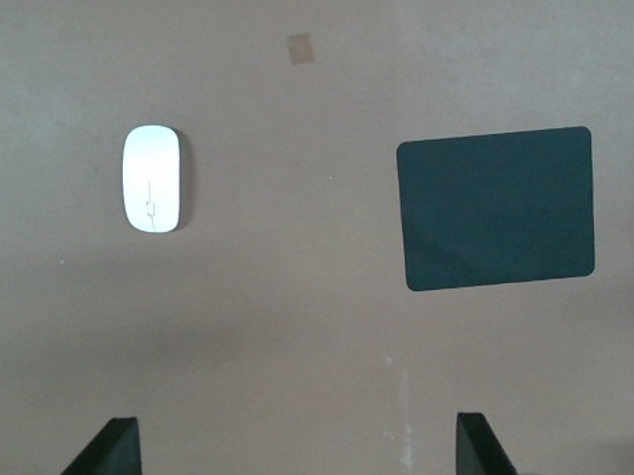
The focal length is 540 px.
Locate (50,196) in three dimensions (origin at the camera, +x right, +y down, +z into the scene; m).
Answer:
(-0.286, -0.044, 0.580)

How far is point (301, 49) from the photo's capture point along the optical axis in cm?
54.4

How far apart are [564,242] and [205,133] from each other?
0.401 meters

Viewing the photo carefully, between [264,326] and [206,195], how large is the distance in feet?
0.515

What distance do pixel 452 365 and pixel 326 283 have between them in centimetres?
16.9

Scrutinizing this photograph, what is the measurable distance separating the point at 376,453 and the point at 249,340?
197mm

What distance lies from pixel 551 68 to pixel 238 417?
51.0cm

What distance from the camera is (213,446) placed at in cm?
62.3

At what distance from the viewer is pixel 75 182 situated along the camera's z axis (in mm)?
577

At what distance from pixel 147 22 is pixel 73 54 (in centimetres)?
8.4

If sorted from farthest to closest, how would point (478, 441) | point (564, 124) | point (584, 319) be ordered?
point (584, 319) > point (564, 124) > point (478, 441)

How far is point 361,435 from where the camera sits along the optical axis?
24.21 inches

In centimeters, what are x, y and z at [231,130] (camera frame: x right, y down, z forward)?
(-8.9, -11.2, 56.1)

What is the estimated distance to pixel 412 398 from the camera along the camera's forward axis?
605mm

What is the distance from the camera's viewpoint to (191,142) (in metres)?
0.565

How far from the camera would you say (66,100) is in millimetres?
562

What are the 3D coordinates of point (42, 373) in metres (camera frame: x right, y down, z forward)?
(-0.310, 0.153, 0.615)

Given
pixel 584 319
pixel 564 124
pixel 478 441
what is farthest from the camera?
pixel 584 319

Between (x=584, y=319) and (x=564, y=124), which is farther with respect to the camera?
(x=584, y=319)

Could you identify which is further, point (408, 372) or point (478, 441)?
point (408, 372)

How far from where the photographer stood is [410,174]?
0.562 meters

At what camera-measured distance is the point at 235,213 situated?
57.6 cm

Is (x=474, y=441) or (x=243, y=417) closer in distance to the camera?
(x=474, y=441)
